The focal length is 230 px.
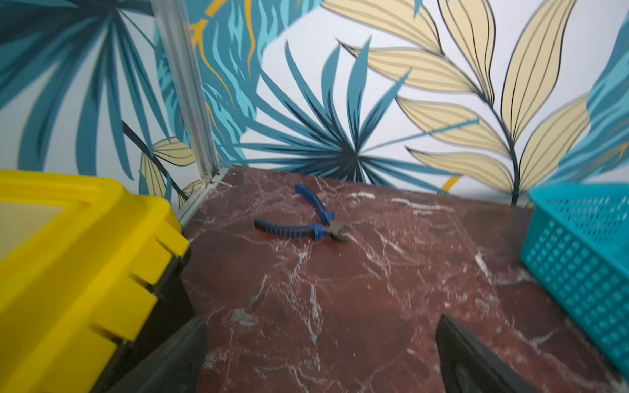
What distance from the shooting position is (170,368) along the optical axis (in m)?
0.074

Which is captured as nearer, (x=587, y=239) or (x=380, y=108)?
(x=587, y=239)

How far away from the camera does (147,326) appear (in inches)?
5.89

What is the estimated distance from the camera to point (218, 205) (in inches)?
16.31

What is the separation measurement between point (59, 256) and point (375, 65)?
0.420 metres

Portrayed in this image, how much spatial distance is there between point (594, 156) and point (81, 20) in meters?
0.806

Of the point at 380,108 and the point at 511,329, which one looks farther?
the point at 380,108

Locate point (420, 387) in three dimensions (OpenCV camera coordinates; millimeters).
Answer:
(108, 181, 234)

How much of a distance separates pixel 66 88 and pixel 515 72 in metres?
0.607

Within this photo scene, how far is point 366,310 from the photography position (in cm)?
29.0

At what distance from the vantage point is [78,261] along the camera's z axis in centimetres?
12.6

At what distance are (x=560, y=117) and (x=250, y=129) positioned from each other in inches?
22.20

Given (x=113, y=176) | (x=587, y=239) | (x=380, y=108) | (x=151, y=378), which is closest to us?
(x=151, y=378)

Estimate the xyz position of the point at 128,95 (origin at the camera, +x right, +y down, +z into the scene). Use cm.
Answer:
(-26.2, -13.3, 33.1)

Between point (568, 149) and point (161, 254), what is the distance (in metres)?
0.642

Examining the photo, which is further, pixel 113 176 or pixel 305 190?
pixel 305 190

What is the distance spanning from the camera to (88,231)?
132 millimetres

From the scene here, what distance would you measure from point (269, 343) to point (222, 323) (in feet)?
0.194

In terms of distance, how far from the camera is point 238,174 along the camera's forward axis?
48.9 centimetres

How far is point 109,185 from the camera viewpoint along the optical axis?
0.158 metres

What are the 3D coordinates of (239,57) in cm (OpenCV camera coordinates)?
(-12.9, -22.7, 40.2)

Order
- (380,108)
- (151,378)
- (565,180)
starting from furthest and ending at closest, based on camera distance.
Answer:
(565,180)
(380,108)
(151,378)

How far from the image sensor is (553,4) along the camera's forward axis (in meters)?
0.312
